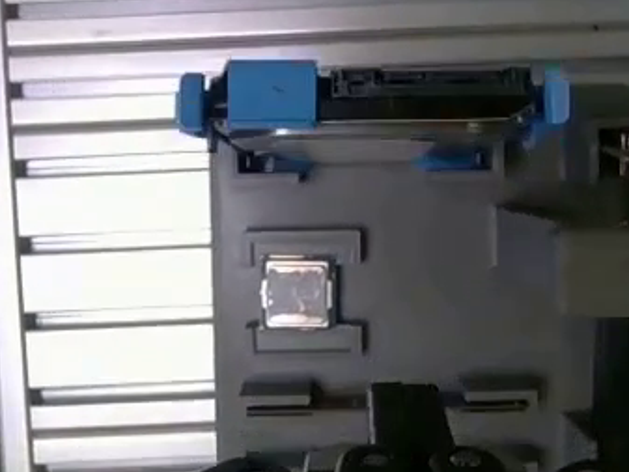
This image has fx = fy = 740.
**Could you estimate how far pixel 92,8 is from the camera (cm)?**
Approximately 37.3 cm.

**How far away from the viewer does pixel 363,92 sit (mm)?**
Close to 220 mm.

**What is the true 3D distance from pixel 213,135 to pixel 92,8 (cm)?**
approx 17.4 cm

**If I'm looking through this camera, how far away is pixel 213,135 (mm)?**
Depth: 241 mm.

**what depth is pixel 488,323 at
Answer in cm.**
Maybe 37.0 cm.

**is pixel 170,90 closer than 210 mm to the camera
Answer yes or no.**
no

